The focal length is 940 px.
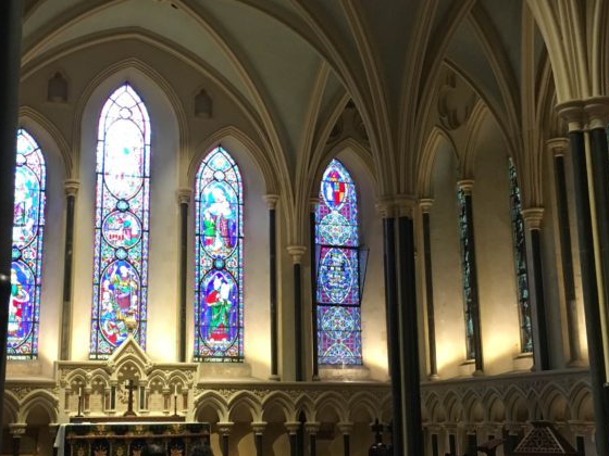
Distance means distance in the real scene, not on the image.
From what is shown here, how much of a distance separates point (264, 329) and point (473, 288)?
4786mm

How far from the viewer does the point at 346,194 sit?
23381 millimetres

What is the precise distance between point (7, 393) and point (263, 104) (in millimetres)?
8526

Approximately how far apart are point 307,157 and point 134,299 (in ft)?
16.9

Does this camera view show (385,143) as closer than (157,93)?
Yes

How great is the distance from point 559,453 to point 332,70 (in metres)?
8.97

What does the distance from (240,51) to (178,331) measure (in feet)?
21.0

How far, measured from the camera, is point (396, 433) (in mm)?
15722

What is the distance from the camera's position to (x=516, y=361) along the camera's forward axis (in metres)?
20.0

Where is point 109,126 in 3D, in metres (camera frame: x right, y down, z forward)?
(-4.48, -2.33, 21.35)

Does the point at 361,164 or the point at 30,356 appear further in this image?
the point at 361,164

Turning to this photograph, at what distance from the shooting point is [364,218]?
23.4 metres

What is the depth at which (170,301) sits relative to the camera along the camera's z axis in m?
20.7

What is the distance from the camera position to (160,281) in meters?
20.8

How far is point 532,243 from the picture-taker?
19.1 m

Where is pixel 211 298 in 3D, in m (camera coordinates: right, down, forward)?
(-2.11, 1.59, 21.34)

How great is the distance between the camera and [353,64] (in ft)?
56.3

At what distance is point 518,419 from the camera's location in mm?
18940

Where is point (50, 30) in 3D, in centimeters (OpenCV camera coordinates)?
(-518, -403, 1888)

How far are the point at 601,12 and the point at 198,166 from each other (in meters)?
11.5
